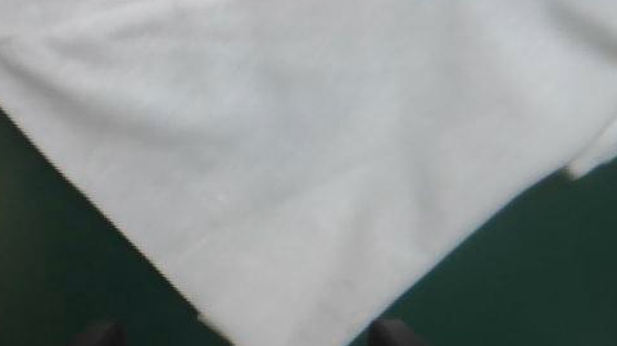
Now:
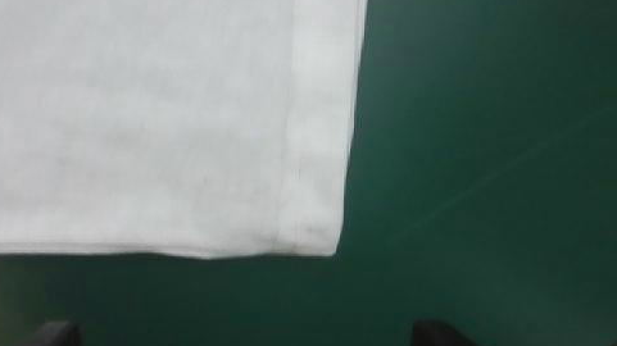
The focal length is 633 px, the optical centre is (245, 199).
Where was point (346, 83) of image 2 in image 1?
out of view
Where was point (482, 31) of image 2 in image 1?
out of view
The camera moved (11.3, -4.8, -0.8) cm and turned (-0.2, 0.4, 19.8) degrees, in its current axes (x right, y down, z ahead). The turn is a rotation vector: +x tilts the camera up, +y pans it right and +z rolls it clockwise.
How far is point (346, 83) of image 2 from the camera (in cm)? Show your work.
Same point in image 1: out of view, so can't triangulate
Depth by eye ≈ 21.1 cm
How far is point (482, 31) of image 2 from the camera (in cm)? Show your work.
Same point in image 1: out of view, so can't triangulate
Depth by eye ≈ 21.4 cm
